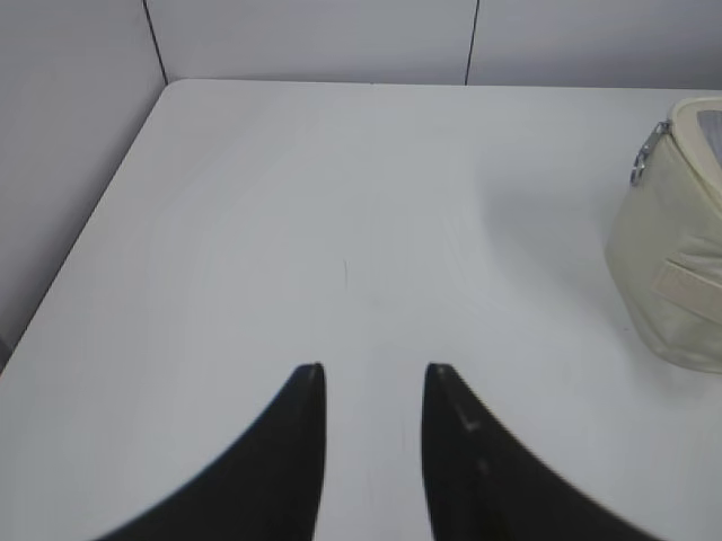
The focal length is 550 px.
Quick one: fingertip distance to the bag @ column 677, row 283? About 31.9 centimeters straight-line.
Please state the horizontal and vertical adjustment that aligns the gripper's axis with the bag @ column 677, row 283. Move the gripper 20.2 centimeters to the right and 7.4 centimeters down.
